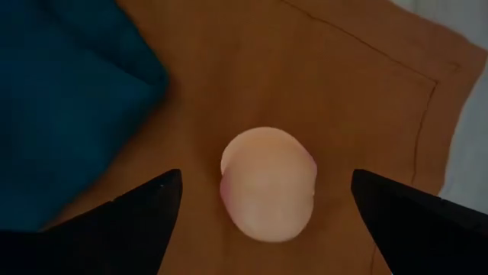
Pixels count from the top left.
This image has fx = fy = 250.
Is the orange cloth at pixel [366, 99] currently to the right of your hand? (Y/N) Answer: Y
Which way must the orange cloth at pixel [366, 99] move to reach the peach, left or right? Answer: Left
